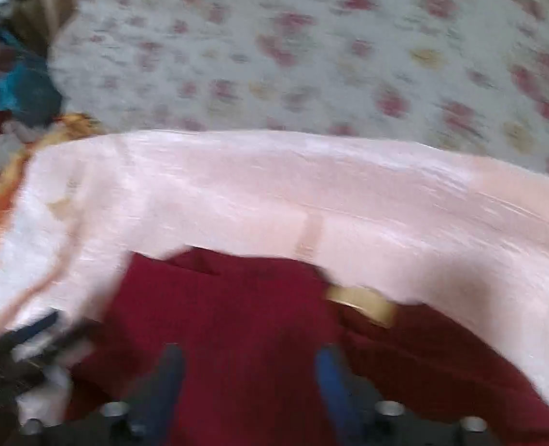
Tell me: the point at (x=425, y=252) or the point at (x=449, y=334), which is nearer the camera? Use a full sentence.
For the point at (x=425, y=252) versus the point at (x=449, y=334), closer to the camera is the point at (x=449, y=334).
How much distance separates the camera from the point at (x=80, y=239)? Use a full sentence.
Measured from the camera, the point at (x=80, y=239) is 36.8 centimeters away.
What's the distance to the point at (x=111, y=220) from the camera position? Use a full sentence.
The range from the camera to the point at (x=111, y=220) is 37.2 centimeters.
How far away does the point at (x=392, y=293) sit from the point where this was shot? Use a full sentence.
The point at (x=392, y=293) sits 20.9 centimeters from the camera.
